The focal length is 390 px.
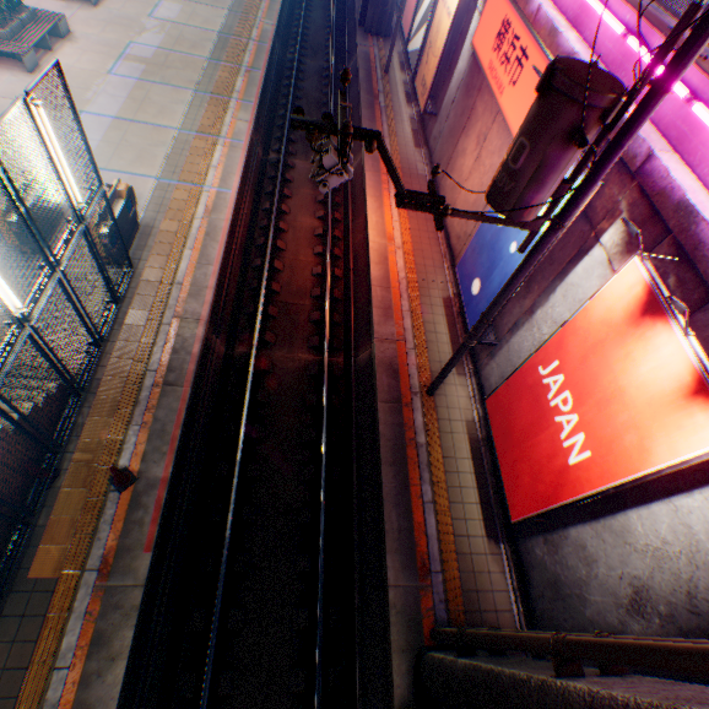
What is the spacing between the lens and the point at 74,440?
792 centimetres

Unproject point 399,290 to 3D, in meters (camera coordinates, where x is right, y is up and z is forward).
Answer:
(1.37, 1.97, 12.22)

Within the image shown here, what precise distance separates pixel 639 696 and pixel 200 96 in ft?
66.8

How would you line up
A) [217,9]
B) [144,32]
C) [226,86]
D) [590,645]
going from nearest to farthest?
1. [590,645]
2. [226,86]
3. [144,32]
4. [217,9]

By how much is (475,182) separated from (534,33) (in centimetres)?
353

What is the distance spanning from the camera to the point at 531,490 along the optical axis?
696cm

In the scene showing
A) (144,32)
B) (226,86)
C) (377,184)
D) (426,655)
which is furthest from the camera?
(144,32)

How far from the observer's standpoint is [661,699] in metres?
3.01

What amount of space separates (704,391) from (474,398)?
20.4ft

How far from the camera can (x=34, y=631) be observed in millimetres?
6213

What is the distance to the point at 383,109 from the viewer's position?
18513 millimetres

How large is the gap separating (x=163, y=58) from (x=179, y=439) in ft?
57.7

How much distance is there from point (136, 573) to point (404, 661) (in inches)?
200

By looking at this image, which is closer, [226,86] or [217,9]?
[226,86]

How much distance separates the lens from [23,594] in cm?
644

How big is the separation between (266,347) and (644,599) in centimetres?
968

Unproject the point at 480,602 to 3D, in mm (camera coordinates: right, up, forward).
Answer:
(2507, -4983, 7793)

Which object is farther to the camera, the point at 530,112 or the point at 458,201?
the point at 458,201

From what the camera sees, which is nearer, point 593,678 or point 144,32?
point 593,678

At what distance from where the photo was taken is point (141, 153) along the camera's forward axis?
13289 mm

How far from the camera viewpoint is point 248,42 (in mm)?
19611

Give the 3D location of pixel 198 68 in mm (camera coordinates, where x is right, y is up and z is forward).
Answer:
(-6819, 12417, 17211)

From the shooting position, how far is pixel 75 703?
5.87 metres
